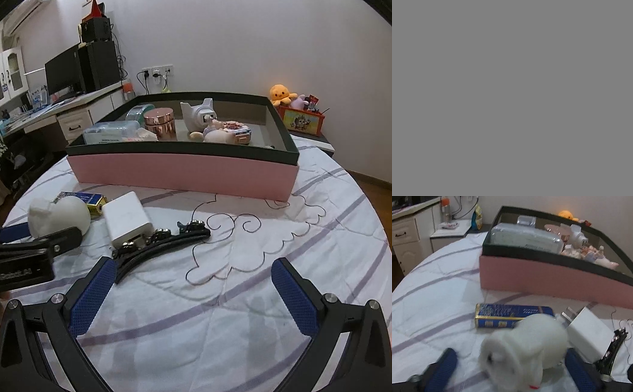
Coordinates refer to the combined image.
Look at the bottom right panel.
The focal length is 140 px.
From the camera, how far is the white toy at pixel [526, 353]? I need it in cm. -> roughly 6.7 centimeters
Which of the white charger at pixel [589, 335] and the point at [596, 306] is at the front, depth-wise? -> the white charger at pixel [589, 335]
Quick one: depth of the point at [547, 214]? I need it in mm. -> roughly 291 millimeters
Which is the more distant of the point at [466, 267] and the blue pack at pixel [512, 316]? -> the point at [466, 267]
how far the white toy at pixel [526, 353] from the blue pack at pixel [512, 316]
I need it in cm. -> roughly 5.8 centimeters
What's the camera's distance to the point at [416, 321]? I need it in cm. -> roughly 11.5 centimeters
